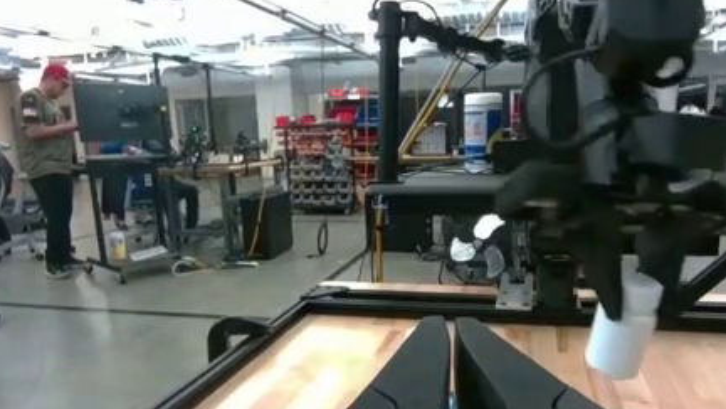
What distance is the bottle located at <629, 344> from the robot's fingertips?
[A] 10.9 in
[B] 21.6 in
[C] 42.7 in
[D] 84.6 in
A

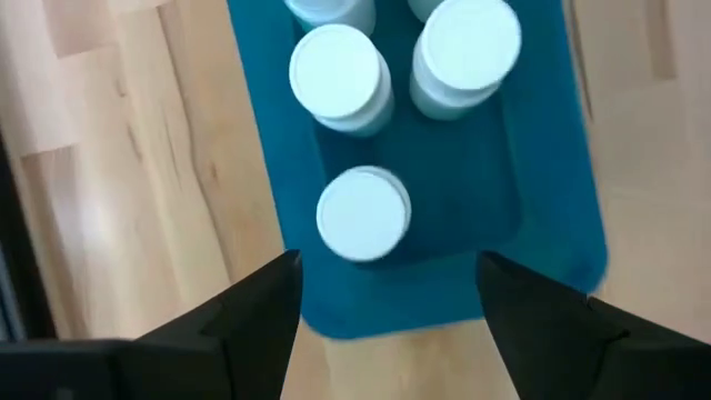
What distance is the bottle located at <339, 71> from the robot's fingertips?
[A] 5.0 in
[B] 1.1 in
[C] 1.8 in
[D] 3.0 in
D

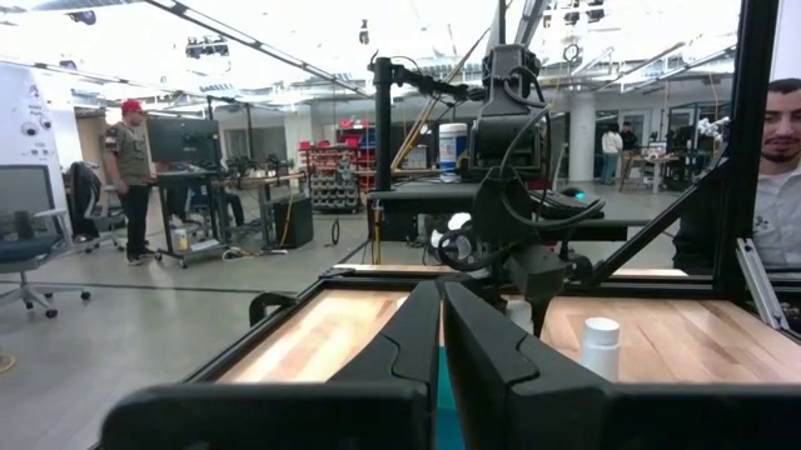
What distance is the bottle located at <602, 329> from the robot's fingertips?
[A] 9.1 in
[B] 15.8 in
B

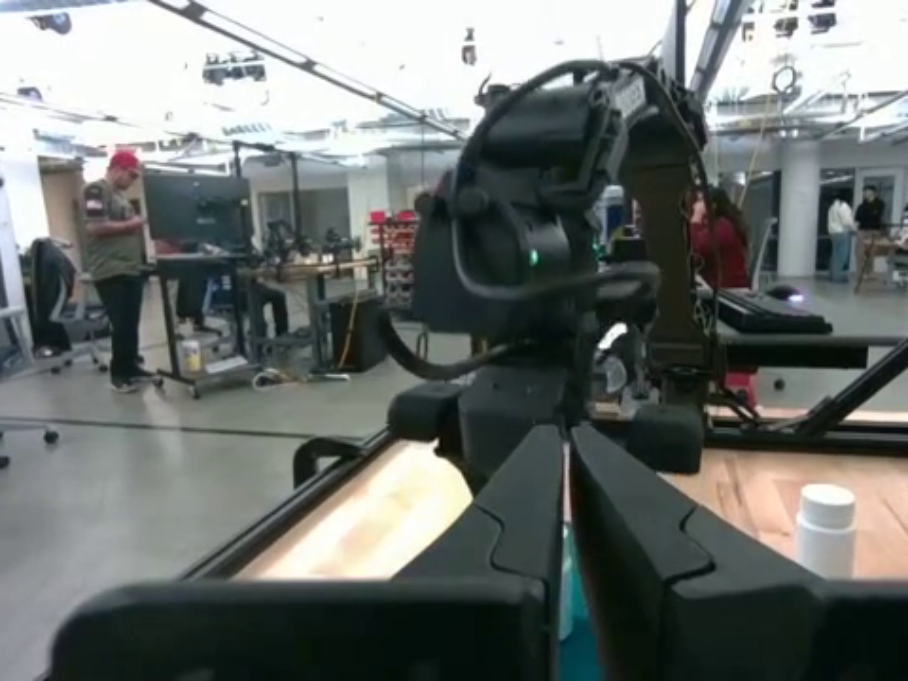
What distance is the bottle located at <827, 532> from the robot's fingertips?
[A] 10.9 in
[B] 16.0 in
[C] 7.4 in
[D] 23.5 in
B

